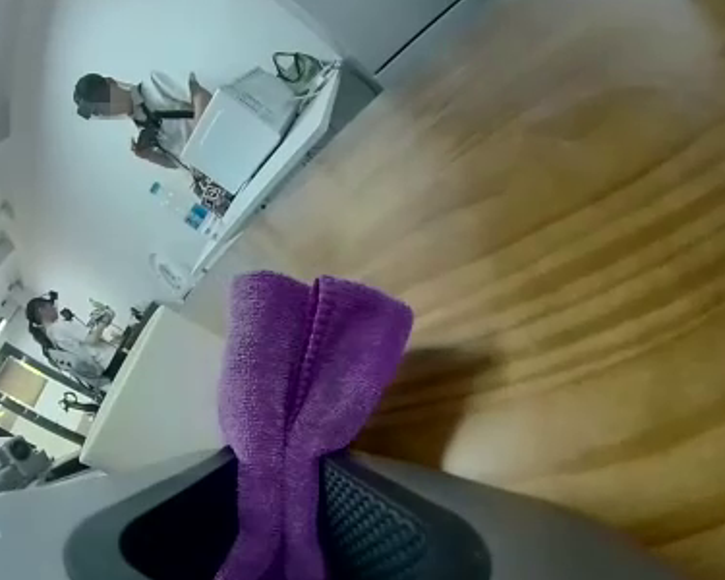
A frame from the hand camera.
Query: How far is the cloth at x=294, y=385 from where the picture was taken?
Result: 9.5 cm.
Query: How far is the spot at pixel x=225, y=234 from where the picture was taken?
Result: 71.6 cm.
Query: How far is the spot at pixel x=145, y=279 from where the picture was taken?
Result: 254.2 cm.
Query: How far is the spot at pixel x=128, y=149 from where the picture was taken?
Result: 162.2 cm.
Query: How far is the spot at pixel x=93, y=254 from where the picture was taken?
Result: 228.8 cm.
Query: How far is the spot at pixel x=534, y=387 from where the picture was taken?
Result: 9.3 cm.
